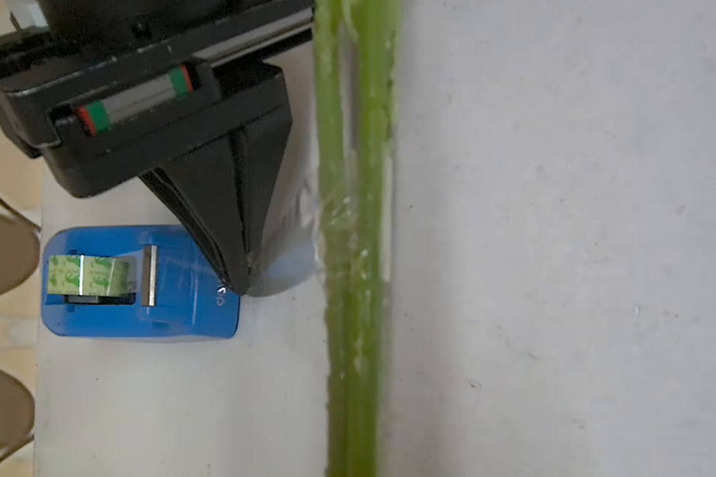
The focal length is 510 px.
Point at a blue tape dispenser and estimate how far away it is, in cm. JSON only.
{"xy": [129, 281], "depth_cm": 24.8}
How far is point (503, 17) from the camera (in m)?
0.168
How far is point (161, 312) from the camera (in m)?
0.226
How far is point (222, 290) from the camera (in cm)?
24.1
